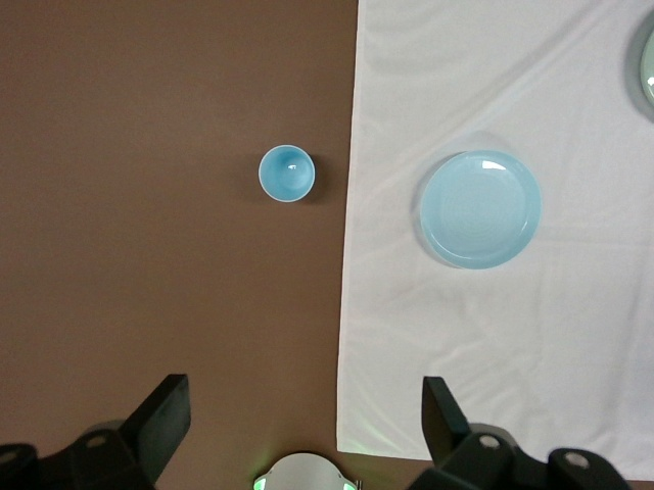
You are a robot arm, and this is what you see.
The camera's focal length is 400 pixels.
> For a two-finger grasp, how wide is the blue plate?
7.3 in
